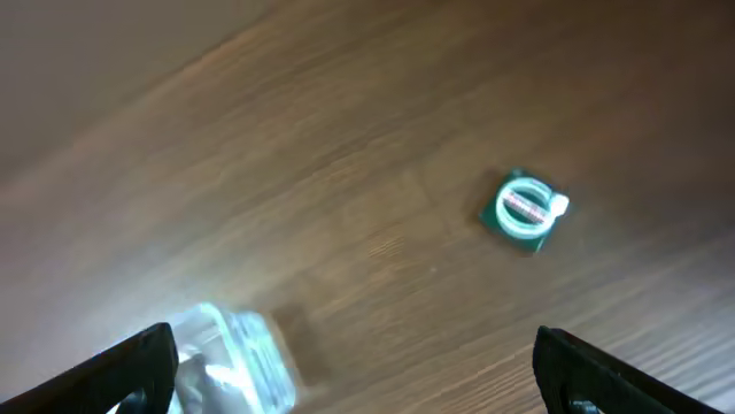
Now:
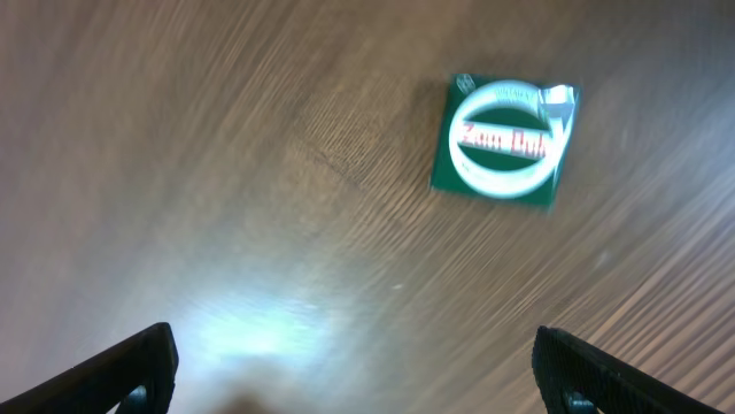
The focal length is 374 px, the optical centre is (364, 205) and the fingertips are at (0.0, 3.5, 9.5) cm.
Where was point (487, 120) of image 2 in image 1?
[521, 194]
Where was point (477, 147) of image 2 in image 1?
[511, 205]
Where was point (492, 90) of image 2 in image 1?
[529, 180]
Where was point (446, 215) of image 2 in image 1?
[477, 239]
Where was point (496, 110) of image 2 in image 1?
[527, 192]
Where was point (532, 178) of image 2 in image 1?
[533, 231]
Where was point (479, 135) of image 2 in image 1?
[515, 199]
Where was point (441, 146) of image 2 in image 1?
[493, 198]
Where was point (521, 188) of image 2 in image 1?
[526, 234]
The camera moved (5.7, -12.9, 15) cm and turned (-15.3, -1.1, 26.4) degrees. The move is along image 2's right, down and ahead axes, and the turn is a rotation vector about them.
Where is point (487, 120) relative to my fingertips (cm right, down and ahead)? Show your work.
In image 1: (521, 194)
Lens distortion: small
Corrected for the turn = (521, 194) rotated by (15.3, 1.1, -26.4) degrees = (494, 16)
Disparity in y = 16 - 120 = -104 px
Pixels from centre = 16 - 205 = -189 px
Depth = (focal length * move down - pixels from centre * move ahead) / disparity = (374 * (-12.9) - (-189) * 15) / (-104) = (-4824.6 - (-2835)) / (-104) = -1989.6 / (-104) = 19.1 cm
Right of the camera = (x - centre x) * depth / focal length = (487 - 364) * 19.1 / 374 = 6.3 cm
Down from the camera = (y - centre y) * depth / focal length = (120 - 205) * 19.1 / 374 = -4.3 cm
From the fingertips = (right, down, depth) - fingertips = (6.3, -4.3, 19.1) - (0.0, 3.5, 9.5) = (6.3, -7.8, 9.6) cm
Is that point where the fingertips would close? no
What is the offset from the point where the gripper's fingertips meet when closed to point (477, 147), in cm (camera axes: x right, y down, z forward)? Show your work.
In image 1: (511, 205)
Lens distortion: small
Corrected for the turn = (511, 205) rotated by (15.3, 1.1, -26.4) degrees = (488, 33)
Disparity in y = 33 - 147 = -114 px
Pixels from centre = 33 - 205 = -172 px
Depth = (focal length * move down - pixels from centre * move ahead) / disparity = (374 * (-12.9) - (-172) * 15) / (-114) = (-4824.6 - (-2580)) / (-114) = -2244.6 / (-114) = 19.7 cm
Right of the camera = (x - centre x) * depth / focal length = (477 - 364) * 19.7 / 374 = 6.0 cm
Down from the camera = (y - centre y) * depth / focal length = (147 - 205) * 19.7 / 374 = -3.1 cm
From the fingertips = (right, down, depth) - fingertips = (6.0, -3.1, 19.7) - (0.0, 3.5, 9.5) = (6.0, -6.6, 10.2) cm
Is that point where the fingertips would close? no
